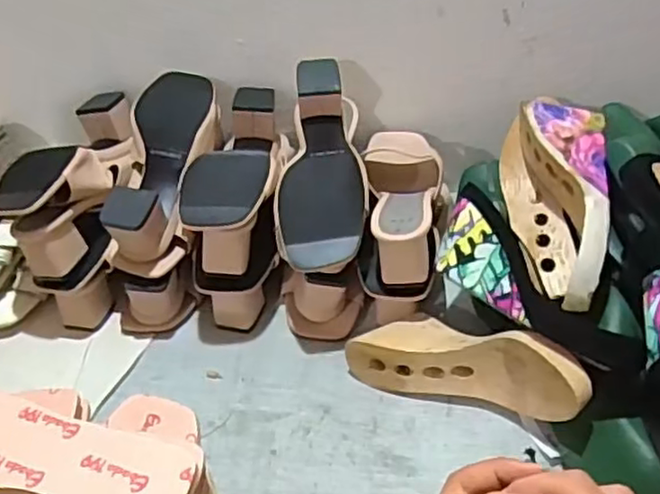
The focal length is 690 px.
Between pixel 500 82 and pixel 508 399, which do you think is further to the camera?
pixel 500 82

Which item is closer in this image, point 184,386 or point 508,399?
point 508,399

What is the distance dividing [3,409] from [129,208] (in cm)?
24.6

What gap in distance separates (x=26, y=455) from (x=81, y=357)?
0.31 m

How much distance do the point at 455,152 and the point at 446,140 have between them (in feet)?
0.15

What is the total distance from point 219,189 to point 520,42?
371 millimetres

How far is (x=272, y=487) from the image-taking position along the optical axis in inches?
24.50

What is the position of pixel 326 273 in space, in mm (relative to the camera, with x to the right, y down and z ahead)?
(-3, 26, 677)

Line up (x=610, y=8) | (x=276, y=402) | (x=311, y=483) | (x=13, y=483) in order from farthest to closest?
1. (x=610, y=8)
2. (x=276, y=402)
3. (x=311, y=483)
4. (x=13, y=483)

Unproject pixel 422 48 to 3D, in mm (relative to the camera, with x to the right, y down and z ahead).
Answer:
(103, -222, 767)

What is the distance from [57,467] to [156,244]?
30.2cm

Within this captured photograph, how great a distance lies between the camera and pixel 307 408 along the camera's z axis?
2.235 feet

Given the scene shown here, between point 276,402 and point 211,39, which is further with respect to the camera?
point 211,39

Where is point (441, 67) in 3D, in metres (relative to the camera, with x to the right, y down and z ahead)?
(0.126, -0.202, 0.775)

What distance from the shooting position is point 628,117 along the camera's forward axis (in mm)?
790

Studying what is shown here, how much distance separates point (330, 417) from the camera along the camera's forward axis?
67.1 centimetres

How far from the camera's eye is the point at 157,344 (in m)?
0.75

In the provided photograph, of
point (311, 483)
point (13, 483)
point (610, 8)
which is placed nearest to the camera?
point (13, 483)

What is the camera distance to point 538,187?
748 mm

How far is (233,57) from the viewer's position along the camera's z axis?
812 millimetres

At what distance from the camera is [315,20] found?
2.552 feet

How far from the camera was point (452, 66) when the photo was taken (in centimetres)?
77.2

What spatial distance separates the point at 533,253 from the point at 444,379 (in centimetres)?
15.9
